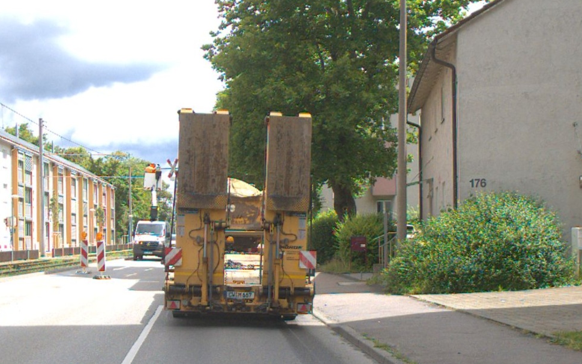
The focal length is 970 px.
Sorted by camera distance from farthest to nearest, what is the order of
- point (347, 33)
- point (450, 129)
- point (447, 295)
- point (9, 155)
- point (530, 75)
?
point (9, 155) > point (347, 33) > point (450, 129) > point (530, 75) > point (447, 295)

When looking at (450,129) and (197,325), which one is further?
(450,129)

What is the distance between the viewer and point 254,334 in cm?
1523

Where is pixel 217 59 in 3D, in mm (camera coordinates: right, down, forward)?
(-2840, -4450, 37355)

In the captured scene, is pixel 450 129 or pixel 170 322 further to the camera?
pixel 450 129

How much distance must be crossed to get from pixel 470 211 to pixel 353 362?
39.7 ft

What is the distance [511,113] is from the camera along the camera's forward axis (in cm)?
2492

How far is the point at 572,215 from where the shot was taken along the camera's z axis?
79.4 ft

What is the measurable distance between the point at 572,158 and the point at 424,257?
4.58 metres

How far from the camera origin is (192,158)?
51.5ft

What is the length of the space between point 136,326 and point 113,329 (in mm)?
632

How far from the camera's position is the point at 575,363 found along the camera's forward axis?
10.6 meters

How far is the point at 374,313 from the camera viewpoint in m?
18.4

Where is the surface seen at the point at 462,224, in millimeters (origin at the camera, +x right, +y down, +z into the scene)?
(4061, 980, 23216)

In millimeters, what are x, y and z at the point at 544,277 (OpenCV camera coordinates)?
(5884, 2117, 22919)

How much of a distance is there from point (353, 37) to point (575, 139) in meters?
16.2

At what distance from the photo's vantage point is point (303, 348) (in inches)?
524

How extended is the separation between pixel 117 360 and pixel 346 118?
2575cm

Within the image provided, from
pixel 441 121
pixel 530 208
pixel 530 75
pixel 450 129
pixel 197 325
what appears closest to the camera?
pixel 197 325

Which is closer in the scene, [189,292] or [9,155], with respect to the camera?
[189,292]

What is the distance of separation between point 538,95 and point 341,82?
40.9 ft

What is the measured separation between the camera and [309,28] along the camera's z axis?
3965 cm

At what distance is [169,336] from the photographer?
14848 millimetres
